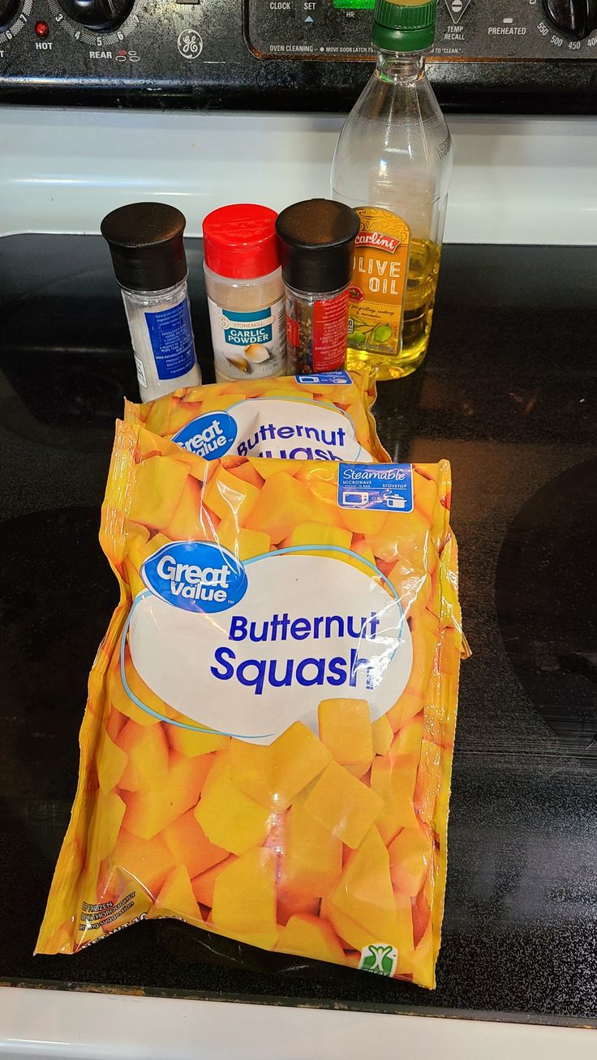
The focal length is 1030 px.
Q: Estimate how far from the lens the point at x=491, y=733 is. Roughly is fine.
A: Looks like 53cm.
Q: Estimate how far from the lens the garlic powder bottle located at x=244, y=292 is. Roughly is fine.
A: Looks like 63cm.
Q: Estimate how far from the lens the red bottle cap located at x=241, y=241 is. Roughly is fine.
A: Looks like 60cm.
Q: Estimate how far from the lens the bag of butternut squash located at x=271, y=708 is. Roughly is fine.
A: Looks like 50cm.
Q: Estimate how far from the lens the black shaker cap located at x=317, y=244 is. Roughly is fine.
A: Looks like 59cm.
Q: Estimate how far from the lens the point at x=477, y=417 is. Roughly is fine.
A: Looks like 67cm.
